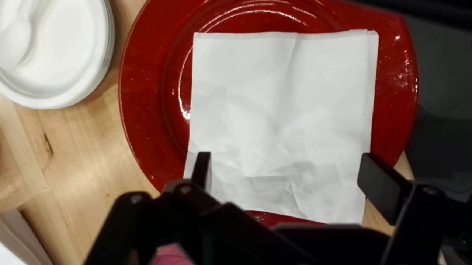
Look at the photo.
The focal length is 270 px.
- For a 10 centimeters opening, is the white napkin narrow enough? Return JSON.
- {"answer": false}
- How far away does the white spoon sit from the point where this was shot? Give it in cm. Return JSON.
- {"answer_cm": 27.8}
